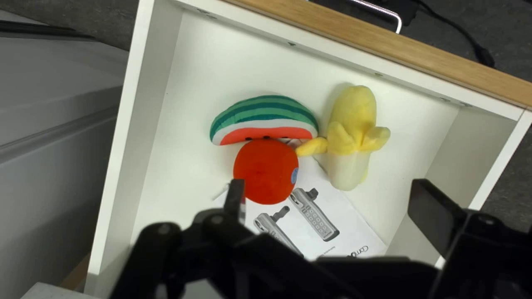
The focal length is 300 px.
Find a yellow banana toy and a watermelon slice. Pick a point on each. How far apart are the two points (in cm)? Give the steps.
Yellow banana toy: at (357, 138), depth ~ 35.1 cm
Watermelon slice: at (264, 116), depth ~ 34.7 cm
Offset in the image plane ~ 10.9 cm
Depth offset = 35.1 - 34.7 = 0.4 cm
Total distance = sqrt(offset in the image plane**2 + depth offset**2) = sqrt(10.9**2 + 0.4**2) = 10.9 cm
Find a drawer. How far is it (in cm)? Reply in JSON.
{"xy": [217, 55], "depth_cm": 37.5}
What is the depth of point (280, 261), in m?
0.087
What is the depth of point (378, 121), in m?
0.397
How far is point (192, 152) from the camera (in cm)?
41.6
